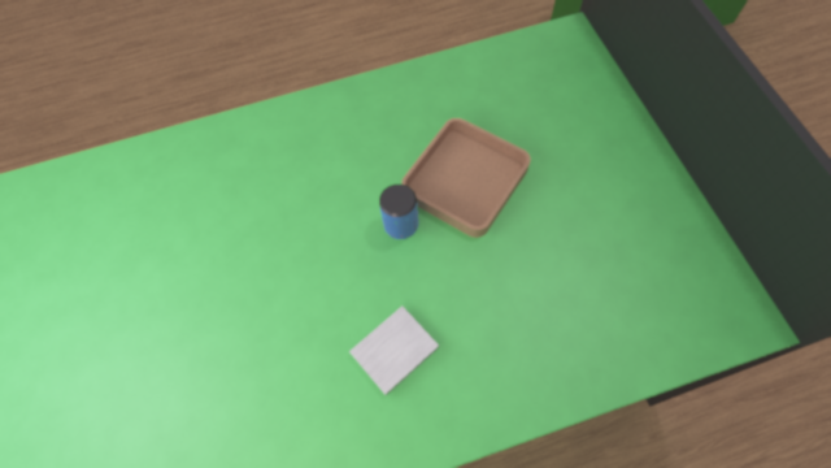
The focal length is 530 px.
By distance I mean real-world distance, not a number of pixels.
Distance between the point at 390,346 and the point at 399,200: 277 mm
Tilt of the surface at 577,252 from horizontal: 0°
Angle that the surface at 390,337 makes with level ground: 0°
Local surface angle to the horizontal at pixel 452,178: 0°
